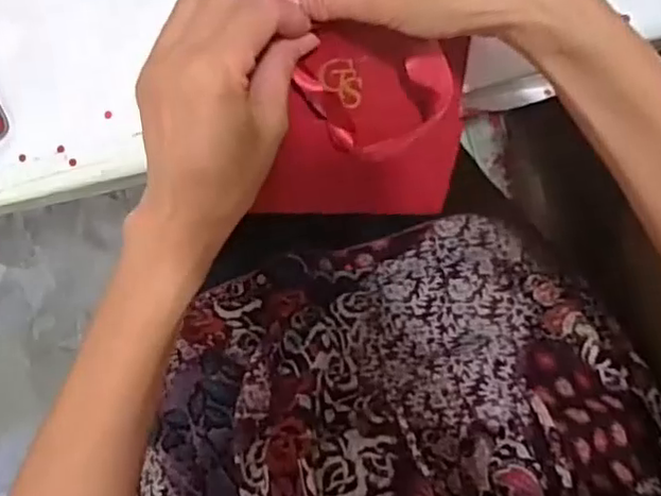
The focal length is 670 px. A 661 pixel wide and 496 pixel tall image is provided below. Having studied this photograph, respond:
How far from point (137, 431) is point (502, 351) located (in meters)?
0.270

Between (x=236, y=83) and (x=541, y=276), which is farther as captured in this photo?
(x=541, y=276)

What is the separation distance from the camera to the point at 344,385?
495 mm

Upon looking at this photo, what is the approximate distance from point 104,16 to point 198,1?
115 mm

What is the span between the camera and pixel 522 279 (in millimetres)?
539

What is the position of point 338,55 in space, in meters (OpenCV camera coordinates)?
(0.003, -0.109, 0.373)

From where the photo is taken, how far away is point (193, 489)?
470 millimetres

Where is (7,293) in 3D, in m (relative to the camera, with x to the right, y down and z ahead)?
(-0.619, 0.088, 1.216)

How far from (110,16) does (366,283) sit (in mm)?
286

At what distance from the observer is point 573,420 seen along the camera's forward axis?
46.9cm

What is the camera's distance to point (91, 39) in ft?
1.249

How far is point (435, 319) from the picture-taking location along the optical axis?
53.3 centimetres

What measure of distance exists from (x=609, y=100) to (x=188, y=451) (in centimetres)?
34.7

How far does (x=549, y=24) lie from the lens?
286 millimetres

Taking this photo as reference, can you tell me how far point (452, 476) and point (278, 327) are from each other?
146 millimetres

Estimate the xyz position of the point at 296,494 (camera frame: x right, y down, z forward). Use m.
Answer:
(-0.025, 0.143, 0.428)

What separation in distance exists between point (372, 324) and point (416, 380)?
0.058m

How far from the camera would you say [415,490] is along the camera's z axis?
42.4 cm

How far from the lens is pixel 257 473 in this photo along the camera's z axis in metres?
0.454
